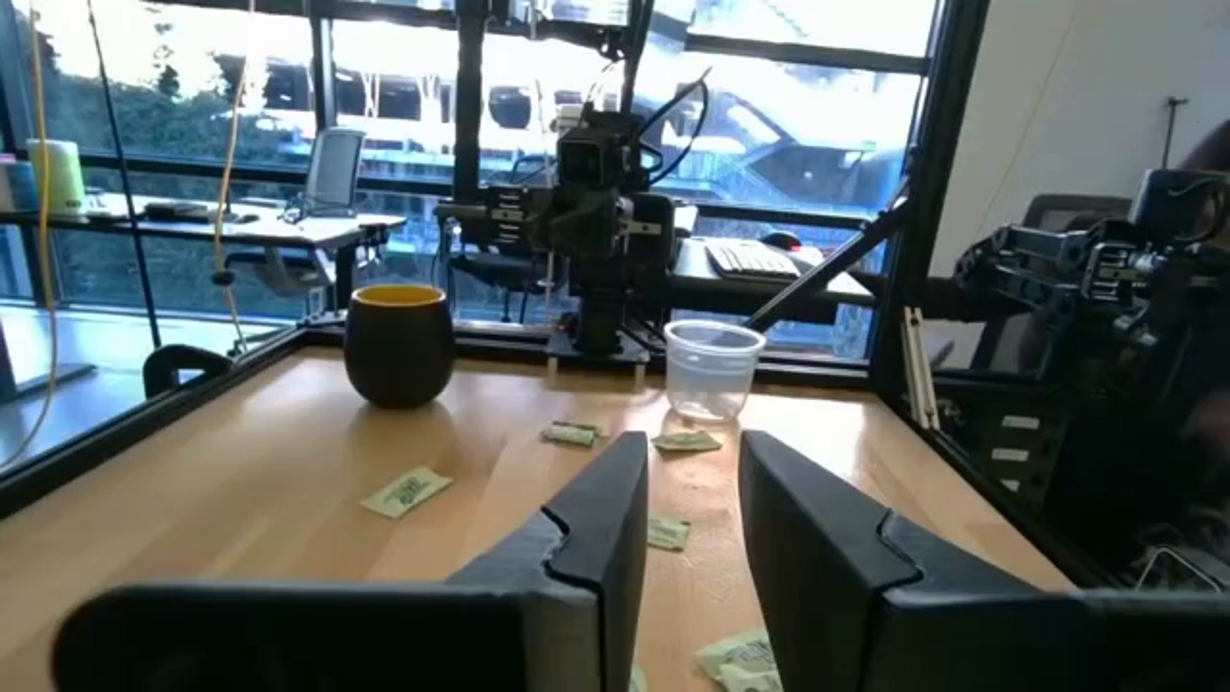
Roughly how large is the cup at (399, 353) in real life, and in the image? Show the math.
True size: about 12.5 cm
Edges: (399, 285), (399, 408)
Size in pixels = 408 - 285 = 123 px
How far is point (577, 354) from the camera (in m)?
0.75
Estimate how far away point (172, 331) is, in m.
3.04
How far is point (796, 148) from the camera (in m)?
3.28
